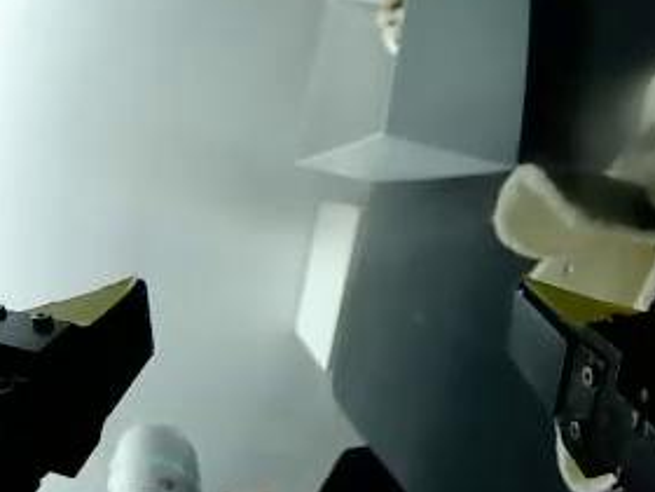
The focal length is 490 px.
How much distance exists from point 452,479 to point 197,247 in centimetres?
129.7

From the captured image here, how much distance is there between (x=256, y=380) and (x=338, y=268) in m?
0.62

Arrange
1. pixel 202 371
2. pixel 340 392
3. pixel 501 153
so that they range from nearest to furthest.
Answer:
pixel 501 153 → pixel 340 392 → pixel 202 371

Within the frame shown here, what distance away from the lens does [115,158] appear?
149.7cm

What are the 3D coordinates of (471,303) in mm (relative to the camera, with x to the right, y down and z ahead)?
(142, 62, 485)

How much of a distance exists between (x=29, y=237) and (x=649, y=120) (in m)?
1.70

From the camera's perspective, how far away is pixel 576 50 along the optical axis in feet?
1.20

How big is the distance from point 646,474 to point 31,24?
1.82 m

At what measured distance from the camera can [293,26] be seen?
1587 millimetres

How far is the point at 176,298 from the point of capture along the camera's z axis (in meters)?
1.62

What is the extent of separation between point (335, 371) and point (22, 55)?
4.639ft

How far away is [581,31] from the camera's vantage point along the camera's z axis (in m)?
0.36

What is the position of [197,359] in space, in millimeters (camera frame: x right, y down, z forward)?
(-442, 411, 1662)

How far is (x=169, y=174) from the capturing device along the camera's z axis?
1551 millimetres

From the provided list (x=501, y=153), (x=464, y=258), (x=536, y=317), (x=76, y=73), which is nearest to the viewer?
(x=536, y=317)

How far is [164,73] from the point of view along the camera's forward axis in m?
1.50

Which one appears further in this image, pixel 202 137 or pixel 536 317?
pixel 202 137

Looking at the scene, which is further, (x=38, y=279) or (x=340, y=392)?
(x=38, y=279)

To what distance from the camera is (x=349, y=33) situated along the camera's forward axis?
72.6 cm

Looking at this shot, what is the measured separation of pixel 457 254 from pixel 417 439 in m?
0.22

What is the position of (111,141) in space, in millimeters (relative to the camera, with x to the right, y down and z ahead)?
(-708, -309, 1485)

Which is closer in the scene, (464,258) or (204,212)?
(464,258)

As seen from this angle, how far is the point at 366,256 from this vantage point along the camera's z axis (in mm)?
793
